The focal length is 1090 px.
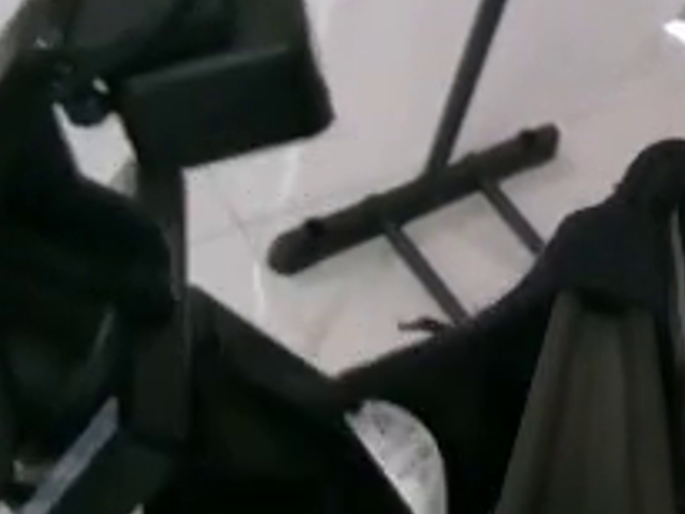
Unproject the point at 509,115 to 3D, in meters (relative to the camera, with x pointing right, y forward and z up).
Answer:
(0.219, 1.400, 0.186)

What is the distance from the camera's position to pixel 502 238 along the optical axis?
1294 millimetres

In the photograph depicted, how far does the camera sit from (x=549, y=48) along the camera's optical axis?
1472 millimetres

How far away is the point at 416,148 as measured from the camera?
135.2cm

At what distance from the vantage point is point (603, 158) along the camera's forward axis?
54.24 inches

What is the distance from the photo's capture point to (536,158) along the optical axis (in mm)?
1347

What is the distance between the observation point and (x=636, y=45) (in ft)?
4.897

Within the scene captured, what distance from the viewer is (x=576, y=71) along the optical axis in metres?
1.457

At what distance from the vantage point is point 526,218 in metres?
1.317

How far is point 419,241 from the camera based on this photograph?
127.7cm
